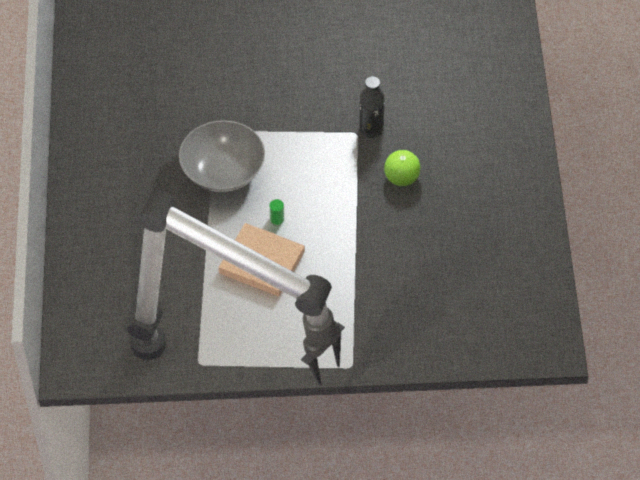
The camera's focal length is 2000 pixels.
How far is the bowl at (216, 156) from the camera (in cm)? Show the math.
Physical size ≈ 18.3 cm
Opposite edges: (179, 156), (264, 156)
Size in pixels = 264 - 179 = 85 px
Depth = focal length × physical size / size in pixels = 2000 × 18.3 / 85 = 430.6 cm
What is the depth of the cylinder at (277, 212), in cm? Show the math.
Physical size ≈ 5.5 cm
Opposite edges: (277, 199), (277, 224)
Size in pixels = 224 - 199 = 25 px
Depth = focal length × physical size / size in pixels = 2000 × 5.5 / 25 = 440.0 cm
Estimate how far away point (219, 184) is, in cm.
431.5
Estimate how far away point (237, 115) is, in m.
4.43
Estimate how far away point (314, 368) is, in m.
3.85
